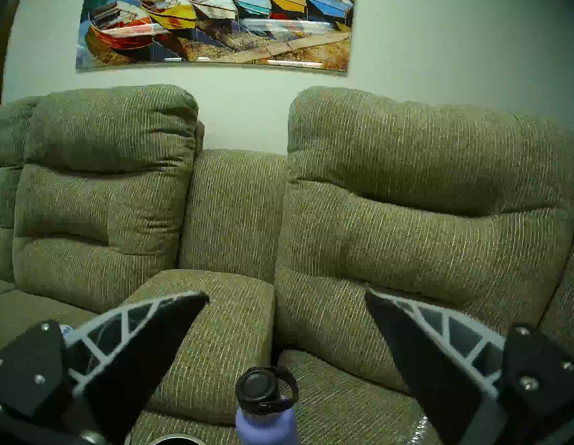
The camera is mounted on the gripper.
3D dist pixel (225, 22) to pixel (316, 212): 33 in.
pixel (316, 212) range from camera: 23 in.
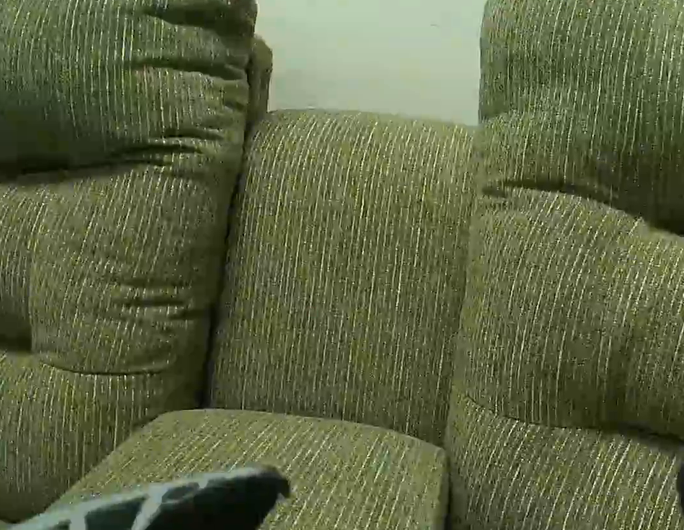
3D dist pixel (361, 465) to pixel (159, 136): 16 in.
pixel (156, 98) range from camera: 28 in.
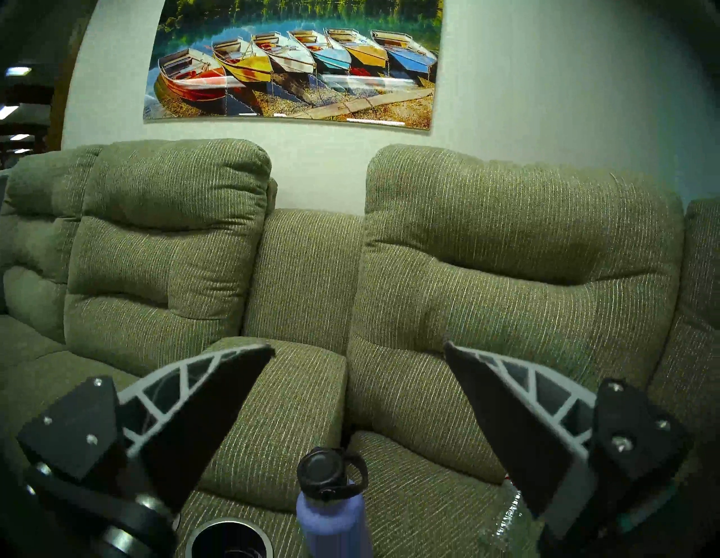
3D dist pixel (305, 306) to the lavender flask @ (331, 522): 21 in.
pixel (575, 161) range from camera: 34 in.
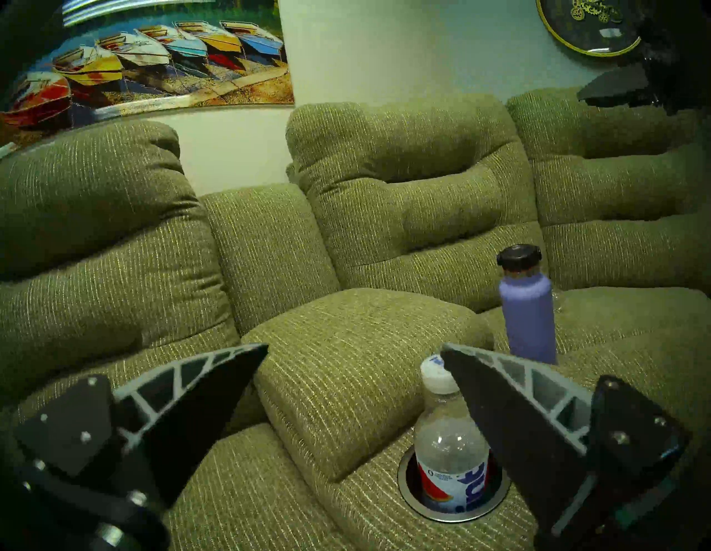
3D dist pixel (584, 335) to the bottle @ (448, 439): 18 in.
the bottle @ (448, 439) range from camera: 8 in.
